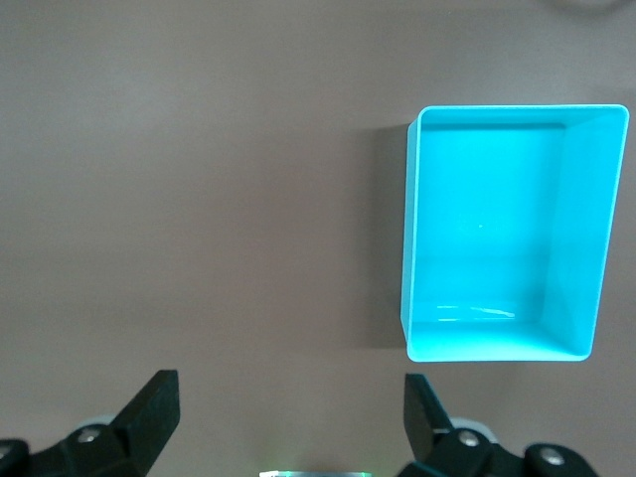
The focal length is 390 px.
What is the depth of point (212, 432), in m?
0.65
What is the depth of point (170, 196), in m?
0.56
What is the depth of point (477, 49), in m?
0.51
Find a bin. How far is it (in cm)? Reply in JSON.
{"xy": [497, 230], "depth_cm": 56.7}
